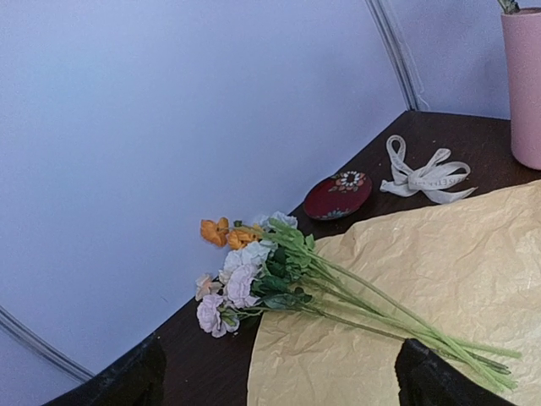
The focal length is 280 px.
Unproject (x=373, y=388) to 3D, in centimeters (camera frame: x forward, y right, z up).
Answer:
(28.1, 11.3, -21.0)

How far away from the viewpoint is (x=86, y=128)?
42.4 cm

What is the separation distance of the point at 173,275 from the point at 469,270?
0.552 meters

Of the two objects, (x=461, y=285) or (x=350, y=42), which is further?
(x=350, y=42)

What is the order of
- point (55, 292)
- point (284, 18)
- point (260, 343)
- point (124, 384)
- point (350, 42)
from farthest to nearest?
point (350, 42), point (284, 18), point (55, 292), point (260, 343), point (124, 384)

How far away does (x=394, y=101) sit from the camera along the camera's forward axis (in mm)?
754

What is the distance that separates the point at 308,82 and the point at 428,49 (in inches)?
14.42

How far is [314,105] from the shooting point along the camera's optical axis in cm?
63.4

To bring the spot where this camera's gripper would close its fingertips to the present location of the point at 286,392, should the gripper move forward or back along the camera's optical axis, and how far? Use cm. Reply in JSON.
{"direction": "forward", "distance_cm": 23.7}

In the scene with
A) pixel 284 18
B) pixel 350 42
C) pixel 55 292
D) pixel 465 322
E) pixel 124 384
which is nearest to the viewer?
pixel 124 384

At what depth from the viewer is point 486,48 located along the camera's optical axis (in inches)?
18.76

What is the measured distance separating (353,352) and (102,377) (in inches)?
13.38

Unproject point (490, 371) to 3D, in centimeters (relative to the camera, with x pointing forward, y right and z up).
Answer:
(21.3, 22.9, -17.2)

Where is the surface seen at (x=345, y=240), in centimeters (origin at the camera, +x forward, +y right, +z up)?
(49.5, 11.9, -5.2)

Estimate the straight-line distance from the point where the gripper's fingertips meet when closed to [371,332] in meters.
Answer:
0.297

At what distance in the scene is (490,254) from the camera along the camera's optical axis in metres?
0.317

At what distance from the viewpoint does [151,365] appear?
0.273ft

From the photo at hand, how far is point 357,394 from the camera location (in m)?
0.284

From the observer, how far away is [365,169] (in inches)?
25.16

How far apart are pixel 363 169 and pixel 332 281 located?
31.8 centimetres

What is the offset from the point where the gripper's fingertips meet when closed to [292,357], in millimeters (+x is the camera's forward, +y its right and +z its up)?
(276, 19, -155)

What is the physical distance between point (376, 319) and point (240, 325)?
0.784 feet

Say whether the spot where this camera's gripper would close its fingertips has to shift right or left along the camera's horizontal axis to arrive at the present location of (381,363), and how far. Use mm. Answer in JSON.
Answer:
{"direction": "right", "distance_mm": 127}

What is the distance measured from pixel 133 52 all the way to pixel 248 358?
57.1 centimetres

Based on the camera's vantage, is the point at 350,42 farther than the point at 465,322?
Yes

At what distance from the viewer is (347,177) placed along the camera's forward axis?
63.0 cm
